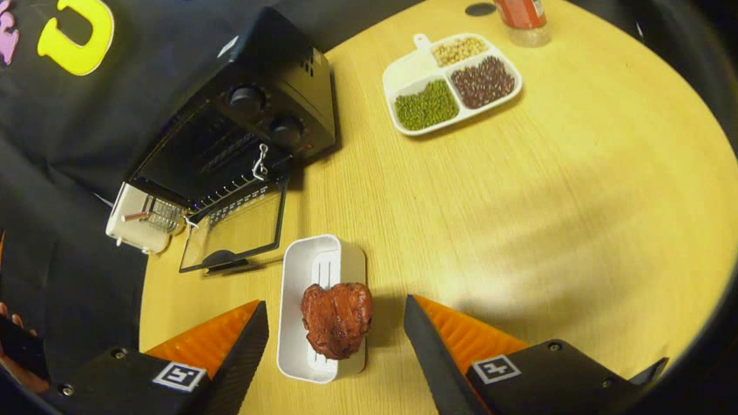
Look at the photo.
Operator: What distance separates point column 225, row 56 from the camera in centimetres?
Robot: 22.8 cm
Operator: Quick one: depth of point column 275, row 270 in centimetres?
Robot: 34.3 cm
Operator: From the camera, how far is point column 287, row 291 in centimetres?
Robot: 26.3 cm
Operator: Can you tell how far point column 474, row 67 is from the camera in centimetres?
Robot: 28.2 cm
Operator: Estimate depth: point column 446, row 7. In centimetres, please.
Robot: 36.9 cm
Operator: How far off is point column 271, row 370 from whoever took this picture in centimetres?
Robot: 27.7 cm
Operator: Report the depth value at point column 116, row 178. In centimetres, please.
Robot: 62.1 cm
